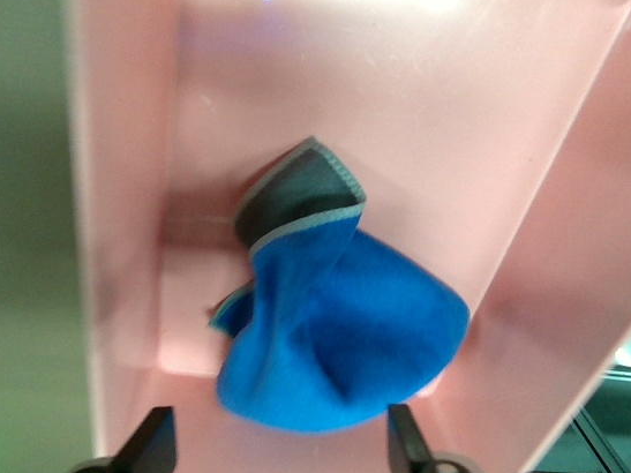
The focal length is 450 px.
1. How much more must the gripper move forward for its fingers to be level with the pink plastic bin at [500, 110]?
9.2 cm
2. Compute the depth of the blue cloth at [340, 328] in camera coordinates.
24.7 cm
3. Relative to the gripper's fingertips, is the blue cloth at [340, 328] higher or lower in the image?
Higher
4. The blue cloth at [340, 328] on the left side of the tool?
Nope
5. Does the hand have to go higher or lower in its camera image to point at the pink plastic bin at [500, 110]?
Up
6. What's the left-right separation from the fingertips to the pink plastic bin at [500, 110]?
11.4 cm to the right
